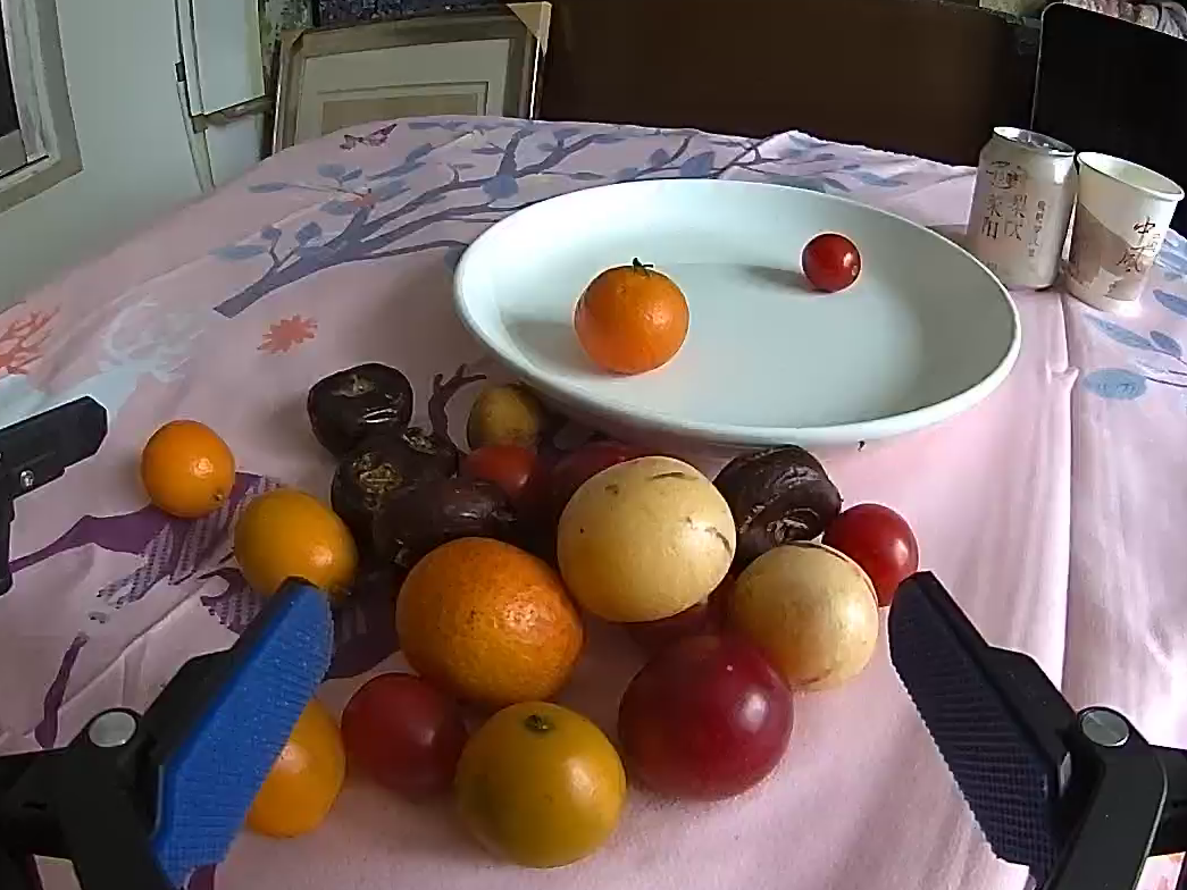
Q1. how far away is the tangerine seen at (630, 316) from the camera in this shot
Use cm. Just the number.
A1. 26

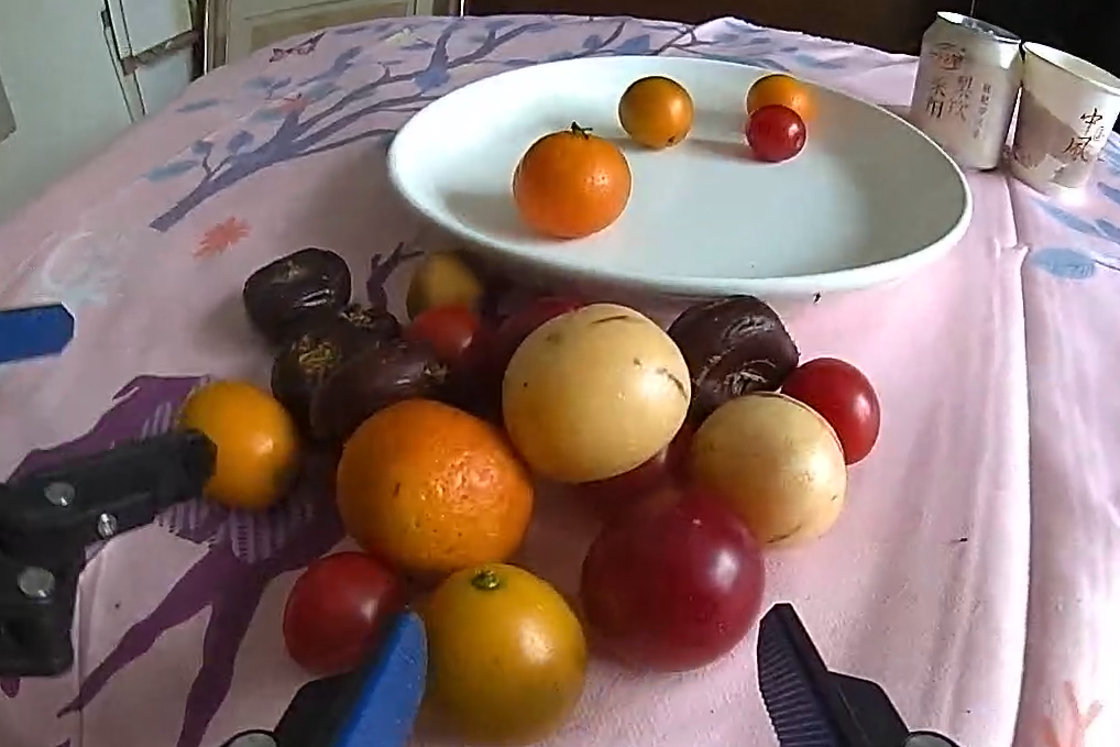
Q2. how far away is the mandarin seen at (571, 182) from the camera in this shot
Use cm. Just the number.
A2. 23

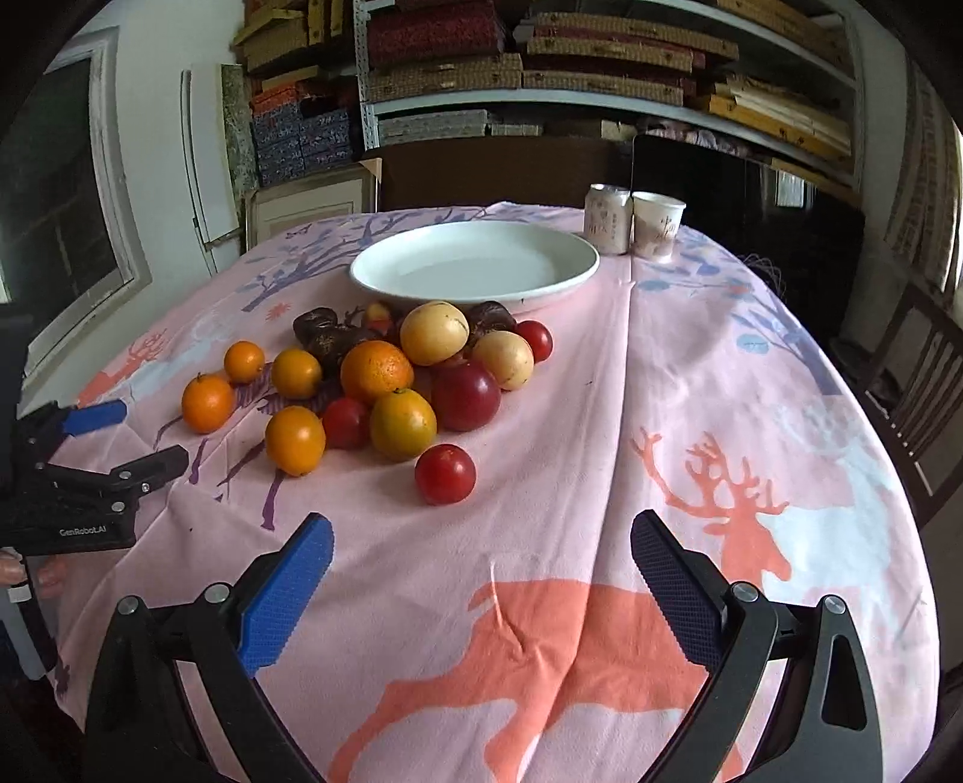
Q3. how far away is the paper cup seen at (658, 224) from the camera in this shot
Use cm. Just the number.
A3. 39

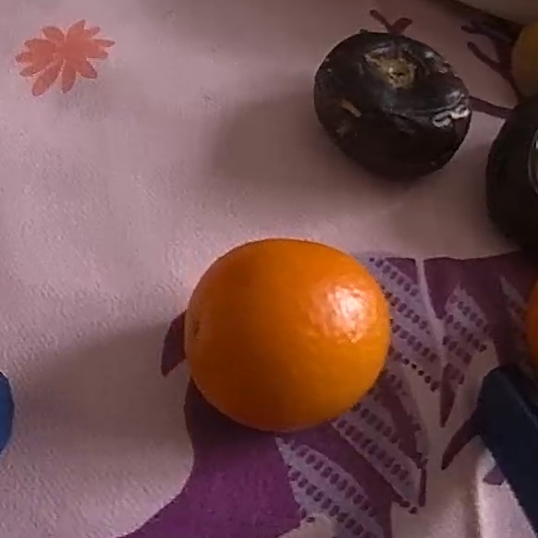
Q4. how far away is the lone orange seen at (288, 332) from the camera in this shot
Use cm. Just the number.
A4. 9

